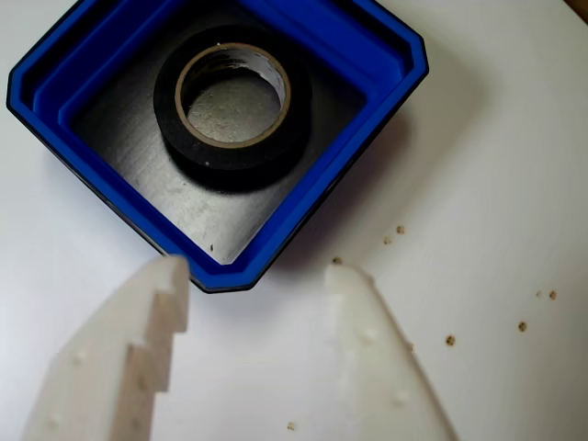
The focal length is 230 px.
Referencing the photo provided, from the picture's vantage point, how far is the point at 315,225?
168mm

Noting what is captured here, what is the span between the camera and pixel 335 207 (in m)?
0.171

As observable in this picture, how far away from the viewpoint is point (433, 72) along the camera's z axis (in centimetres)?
18.8

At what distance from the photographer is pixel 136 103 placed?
0.533 feet

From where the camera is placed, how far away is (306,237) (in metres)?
0.167

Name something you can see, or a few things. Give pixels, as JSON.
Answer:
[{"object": "blue box", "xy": [303, 197]}, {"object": "black tape roll", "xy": [230, 147]}]
